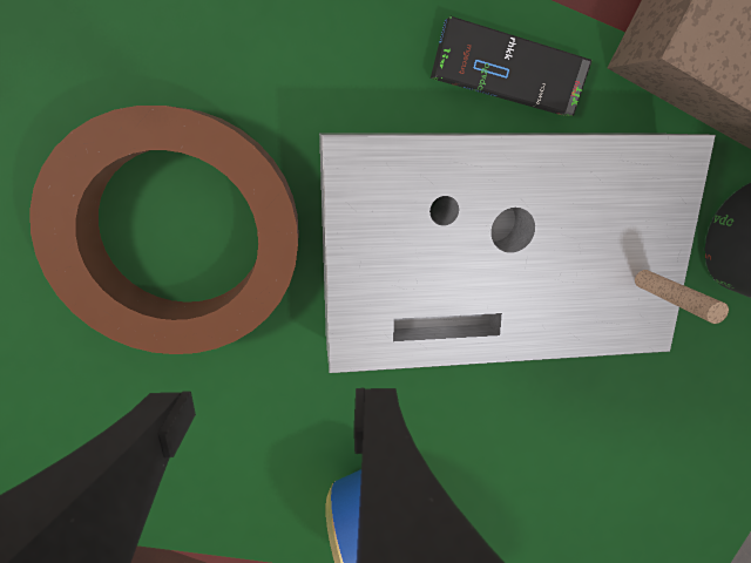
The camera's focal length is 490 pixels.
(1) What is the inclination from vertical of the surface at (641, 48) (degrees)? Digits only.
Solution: 0
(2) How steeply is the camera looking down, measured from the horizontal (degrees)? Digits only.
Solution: 70
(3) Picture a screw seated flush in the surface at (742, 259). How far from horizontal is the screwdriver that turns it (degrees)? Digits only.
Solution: 0
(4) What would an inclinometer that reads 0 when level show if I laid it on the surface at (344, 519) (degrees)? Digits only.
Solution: 74
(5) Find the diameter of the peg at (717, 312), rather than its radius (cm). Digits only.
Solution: 0.9
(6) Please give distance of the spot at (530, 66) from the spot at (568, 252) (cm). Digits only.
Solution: 8.8
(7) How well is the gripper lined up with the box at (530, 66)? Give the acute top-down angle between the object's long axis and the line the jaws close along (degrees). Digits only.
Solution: 15
